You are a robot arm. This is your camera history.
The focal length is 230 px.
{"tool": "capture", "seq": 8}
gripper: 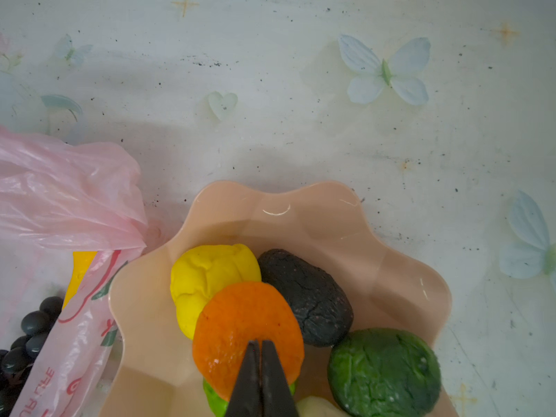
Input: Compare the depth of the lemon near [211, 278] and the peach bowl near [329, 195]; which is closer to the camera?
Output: the lemon
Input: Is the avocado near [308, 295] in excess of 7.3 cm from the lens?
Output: yes
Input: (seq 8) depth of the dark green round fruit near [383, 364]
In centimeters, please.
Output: 14.9 cm
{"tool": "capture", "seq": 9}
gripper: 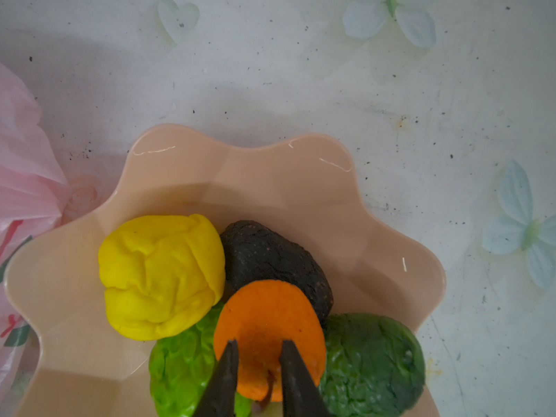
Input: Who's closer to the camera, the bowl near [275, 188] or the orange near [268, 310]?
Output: the orange
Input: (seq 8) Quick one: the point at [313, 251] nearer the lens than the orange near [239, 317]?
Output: no
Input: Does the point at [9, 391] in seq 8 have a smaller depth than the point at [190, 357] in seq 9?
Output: no
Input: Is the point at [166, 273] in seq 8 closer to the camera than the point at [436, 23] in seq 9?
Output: yes
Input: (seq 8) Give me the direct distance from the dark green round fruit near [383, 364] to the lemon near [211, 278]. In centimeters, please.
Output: 12.1 cm
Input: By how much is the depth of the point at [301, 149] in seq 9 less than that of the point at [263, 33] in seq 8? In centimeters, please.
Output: 14.5 cm
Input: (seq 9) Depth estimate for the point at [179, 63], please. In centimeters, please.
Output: 19.3 cm
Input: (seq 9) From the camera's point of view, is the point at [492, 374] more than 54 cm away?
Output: no
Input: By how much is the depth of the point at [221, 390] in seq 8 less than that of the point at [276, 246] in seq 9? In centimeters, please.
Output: 5.3 cm
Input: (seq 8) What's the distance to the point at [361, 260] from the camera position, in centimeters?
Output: 20.1 cm
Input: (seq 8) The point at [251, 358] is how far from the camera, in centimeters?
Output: 7.7 cm
